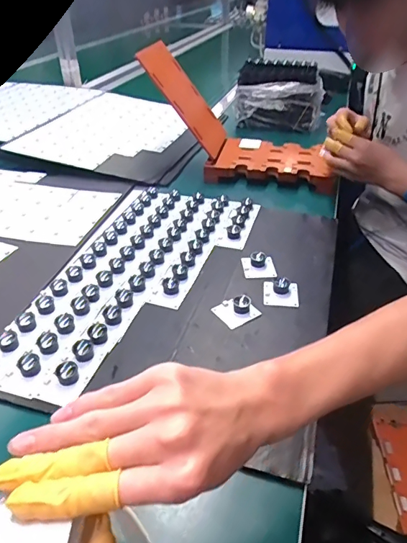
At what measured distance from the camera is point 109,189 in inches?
33.17

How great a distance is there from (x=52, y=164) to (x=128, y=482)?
2.579 feet

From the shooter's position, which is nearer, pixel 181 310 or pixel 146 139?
pixel 181 310

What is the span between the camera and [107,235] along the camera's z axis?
666 millimetres

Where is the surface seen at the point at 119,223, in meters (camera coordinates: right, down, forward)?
(-0.135, -0.077, 0.696)

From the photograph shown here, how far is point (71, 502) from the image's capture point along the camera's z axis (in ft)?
0.727

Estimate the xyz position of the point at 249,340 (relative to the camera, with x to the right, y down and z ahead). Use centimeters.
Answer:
(5.4, 7.9, 50.1)

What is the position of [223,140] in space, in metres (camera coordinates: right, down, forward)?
(0.042, -0.271, 0.897)

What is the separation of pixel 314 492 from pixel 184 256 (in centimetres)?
59.6

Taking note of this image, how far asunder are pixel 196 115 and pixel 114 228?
30.9 cm

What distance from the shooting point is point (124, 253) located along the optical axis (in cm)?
62.7

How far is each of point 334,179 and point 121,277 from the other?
0.448m

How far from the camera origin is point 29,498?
22.1 centimetres

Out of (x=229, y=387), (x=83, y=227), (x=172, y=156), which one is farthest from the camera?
(x=172, y=156)

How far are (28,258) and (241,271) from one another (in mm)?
316

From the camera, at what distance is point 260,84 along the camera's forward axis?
41.69 inches

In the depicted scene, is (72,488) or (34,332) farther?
(34,332)

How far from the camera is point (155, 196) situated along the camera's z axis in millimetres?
789

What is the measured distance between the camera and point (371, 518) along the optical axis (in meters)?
0.840

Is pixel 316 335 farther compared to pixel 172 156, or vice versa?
pixel 172 156

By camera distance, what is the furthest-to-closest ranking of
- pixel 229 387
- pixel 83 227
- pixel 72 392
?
pixel 83 227, pixel 72 392, pixel 229 387

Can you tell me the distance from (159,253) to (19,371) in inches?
9.86

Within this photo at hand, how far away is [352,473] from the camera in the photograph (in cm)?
92.7
